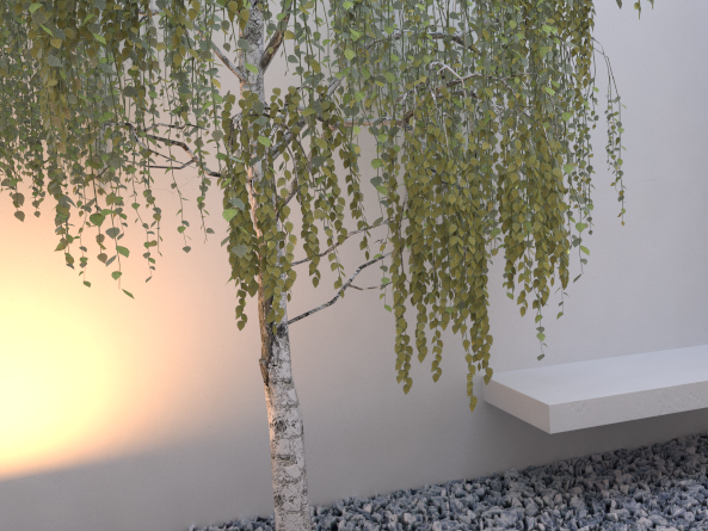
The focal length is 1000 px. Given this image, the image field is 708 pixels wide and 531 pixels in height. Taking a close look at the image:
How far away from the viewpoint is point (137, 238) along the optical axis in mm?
3725

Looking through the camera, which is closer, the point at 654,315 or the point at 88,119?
the point at 88,119

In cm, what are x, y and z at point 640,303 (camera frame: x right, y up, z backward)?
(120, -16, -416)

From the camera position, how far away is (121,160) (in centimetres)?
248

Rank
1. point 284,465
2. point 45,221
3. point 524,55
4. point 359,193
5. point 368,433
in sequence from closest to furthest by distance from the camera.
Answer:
point 359,193, point 524,55, point 284,465, point 45,221, point 368,433

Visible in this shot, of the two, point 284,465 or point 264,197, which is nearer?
point 264,197

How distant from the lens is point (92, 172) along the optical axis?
346 cm

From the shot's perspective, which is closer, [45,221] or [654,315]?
[45,221]

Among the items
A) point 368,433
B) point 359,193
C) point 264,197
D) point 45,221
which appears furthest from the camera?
point 368,433

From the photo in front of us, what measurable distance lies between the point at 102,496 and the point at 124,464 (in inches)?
5.0

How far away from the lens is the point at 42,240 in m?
3.67

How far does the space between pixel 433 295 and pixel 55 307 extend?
1688mm

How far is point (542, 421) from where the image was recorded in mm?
3417

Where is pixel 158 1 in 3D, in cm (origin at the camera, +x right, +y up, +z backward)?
(-39, 53, -227)

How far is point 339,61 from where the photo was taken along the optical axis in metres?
2.57

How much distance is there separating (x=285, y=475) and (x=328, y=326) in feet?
2.46

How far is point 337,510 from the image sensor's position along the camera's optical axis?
3.85m

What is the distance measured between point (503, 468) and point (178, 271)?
146cm

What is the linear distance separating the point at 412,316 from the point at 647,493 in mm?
1135

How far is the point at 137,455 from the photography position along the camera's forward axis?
3762 millimetres

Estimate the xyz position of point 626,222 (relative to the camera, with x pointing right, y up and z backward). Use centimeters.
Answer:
(111, 19, -412)

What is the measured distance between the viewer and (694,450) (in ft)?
13.2

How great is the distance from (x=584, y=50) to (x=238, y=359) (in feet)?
5.57
